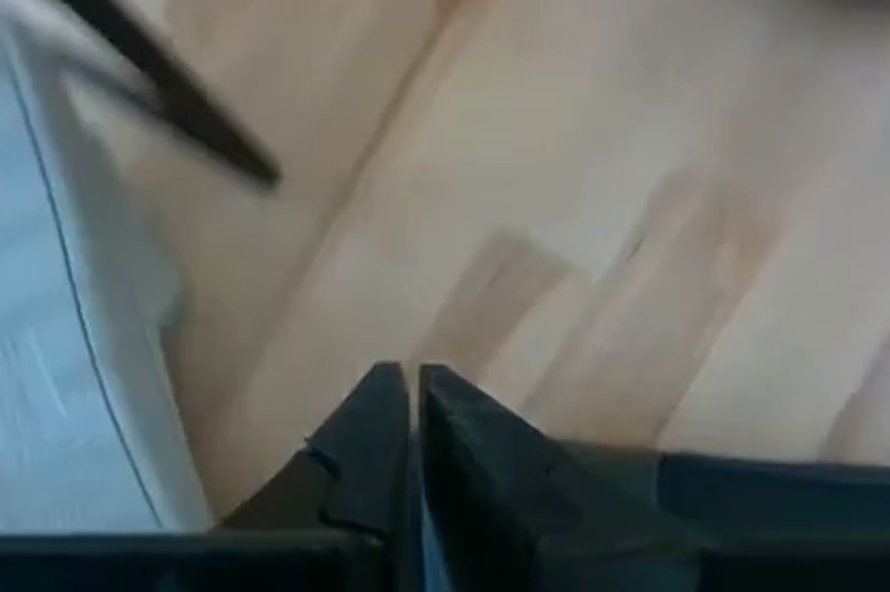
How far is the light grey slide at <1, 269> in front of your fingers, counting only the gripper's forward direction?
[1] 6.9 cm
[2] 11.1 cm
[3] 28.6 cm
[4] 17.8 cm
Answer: [2]
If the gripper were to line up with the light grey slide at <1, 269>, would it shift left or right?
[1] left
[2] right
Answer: [1]
